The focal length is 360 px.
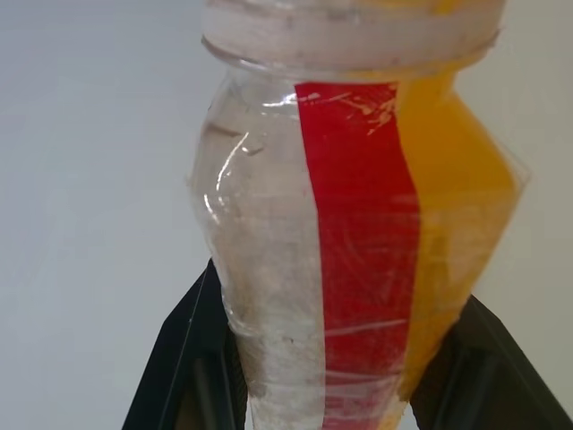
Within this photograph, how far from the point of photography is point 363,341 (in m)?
0.064

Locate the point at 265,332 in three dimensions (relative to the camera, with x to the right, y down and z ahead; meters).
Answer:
(-0.004, 0.021, 0.065)

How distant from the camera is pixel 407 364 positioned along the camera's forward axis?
0.067m

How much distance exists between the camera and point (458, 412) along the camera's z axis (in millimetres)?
64

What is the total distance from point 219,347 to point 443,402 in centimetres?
4.3

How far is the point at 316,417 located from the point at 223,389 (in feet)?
0.075

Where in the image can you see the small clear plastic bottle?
(357,233)

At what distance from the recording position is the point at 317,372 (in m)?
0.068

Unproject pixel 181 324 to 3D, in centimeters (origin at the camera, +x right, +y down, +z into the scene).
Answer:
(-2.0, 2.0, 6.6)

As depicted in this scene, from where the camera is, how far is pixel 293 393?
0.235 ft

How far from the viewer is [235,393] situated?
6.7 cm

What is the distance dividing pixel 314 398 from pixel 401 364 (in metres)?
0.019

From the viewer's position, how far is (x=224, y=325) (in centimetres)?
6.5

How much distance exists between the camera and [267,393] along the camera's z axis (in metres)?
0.073

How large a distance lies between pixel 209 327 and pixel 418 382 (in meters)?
0.043
